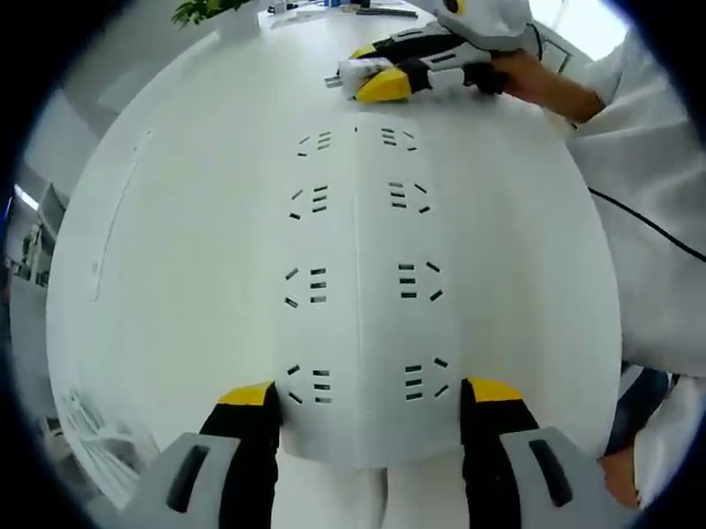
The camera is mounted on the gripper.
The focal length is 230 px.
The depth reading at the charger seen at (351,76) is fifteen centimetres.
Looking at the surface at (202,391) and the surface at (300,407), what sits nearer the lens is the surface at (300,407).
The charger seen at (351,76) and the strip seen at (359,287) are nineteen centimetres apart.
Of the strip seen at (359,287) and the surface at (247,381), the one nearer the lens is the strip seen at (359,287).
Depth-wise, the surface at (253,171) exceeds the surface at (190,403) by four centimetres.
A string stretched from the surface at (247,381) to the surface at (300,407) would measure five centimetres.
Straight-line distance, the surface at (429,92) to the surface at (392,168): seventeen centimetres.
